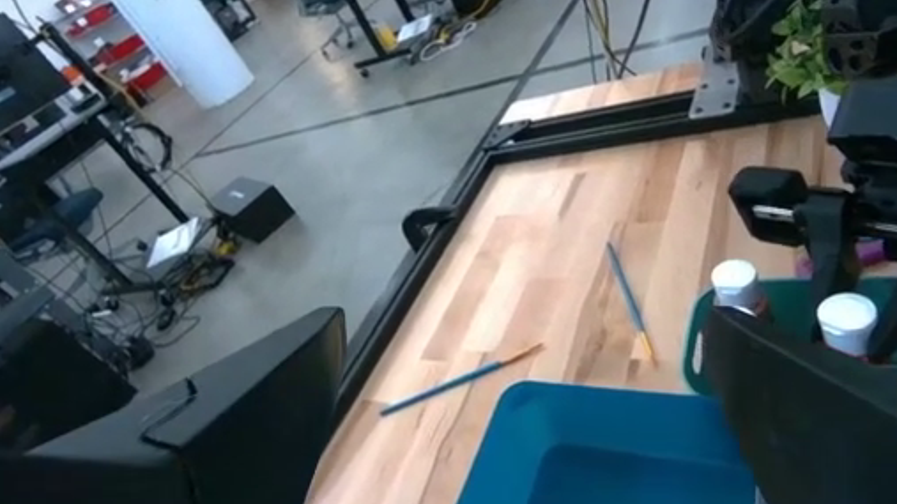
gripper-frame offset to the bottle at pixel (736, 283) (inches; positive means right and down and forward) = [6.0, 3.9, 8.9]
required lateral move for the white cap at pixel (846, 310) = right
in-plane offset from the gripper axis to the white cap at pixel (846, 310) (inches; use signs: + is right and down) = [7.3, 3.5]
